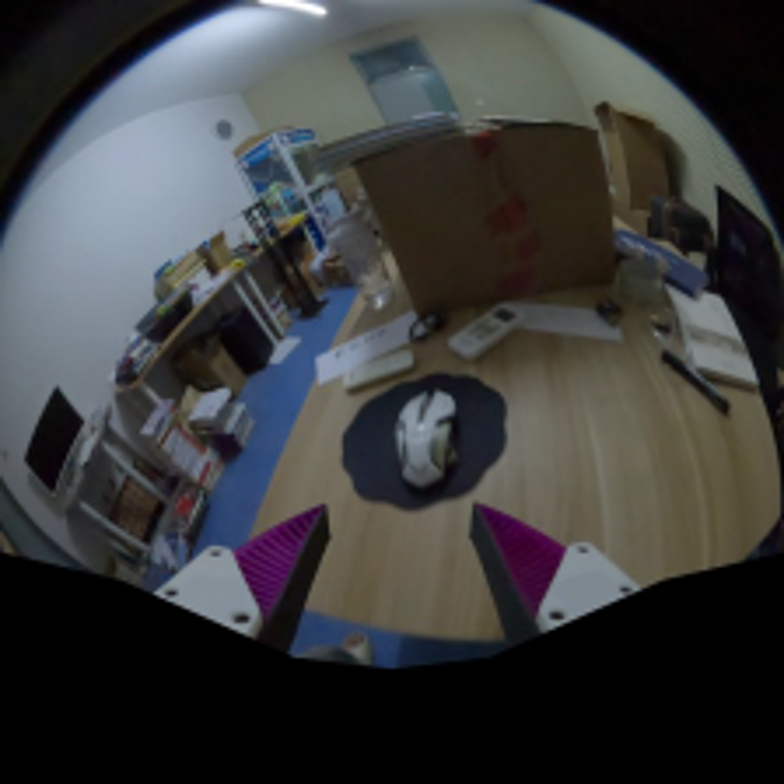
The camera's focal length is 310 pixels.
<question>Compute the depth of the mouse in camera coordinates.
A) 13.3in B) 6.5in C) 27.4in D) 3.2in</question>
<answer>A) 13.3in</answer>
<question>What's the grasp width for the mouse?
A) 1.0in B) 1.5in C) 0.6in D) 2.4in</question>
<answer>D) 2.4in</answer>
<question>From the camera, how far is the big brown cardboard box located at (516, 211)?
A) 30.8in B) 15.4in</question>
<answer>B) 15.4in</answer>
